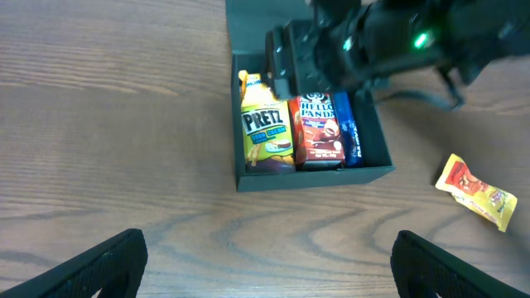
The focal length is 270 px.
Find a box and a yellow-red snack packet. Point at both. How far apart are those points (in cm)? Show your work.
Box: pixel (252, 16), depth ≈ 51.2 cm
Yellow-red snack packet: pixel (492, 202), depth ≈ 41.3 cm
Offset across the image ≈ 50.6 cm
Depth offset = 51.2 - 41.3 = 9.9 cm
Straight-line distance = √(offset across the image² + depth offset²) = √(50.6² + 9.9²) = 51.6 cm
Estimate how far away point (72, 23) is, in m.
0.448
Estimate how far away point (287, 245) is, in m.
0.366
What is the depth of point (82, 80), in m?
0.412
